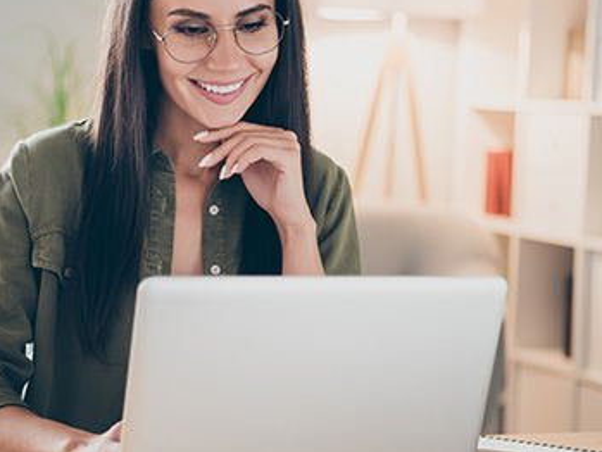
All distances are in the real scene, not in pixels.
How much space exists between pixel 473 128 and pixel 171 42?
2.75m

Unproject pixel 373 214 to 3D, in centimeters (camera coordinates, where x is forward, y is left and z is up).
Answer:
(242, -14, 2)

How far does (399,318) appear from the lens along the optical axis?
101 centimetres

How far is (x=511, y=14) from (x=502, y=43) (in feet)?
0.32

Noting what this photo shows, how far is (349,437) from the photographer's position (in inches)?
40.6

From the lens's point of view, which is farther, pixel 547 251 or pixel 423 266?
pixel 547 251

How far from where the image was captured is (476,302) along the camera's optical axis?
1043 mm

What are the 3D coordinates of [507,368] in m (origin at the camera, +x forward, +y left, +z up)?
(3.95, -0.65, -0.45)

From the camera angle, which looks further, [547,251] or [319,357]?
[547,251]

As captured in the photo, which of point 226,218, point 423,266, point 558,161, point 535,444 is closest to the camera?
point 535,444

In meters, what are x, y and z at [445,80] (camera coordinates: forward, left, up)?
(4.32, -0.50, 0.50)

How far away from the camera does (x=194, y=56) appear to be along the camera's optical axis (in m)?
1.52

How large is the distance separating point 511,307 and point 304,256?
243cm

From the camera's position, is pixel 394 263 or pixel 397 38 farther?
pixel 397 38

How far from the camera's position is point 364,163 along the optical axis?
4.13 m

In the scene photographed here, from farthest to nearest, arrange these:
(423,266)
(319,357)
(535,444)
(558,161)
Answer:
(558,161) → (423,266) → (535,444) → (319,357)

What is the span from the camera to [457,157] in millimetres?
4239

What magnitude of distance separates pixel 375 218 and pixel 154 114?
0.86 meters

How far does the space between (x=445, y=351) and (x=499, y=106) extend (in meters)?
3.02

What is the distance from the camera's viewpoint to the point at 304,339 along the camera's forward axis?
0.98 meters

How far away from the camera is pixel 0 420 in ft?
4.16

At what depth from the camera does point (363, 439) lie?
1035 millimetres

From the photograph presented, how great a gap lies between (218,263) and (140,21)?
1.08ft
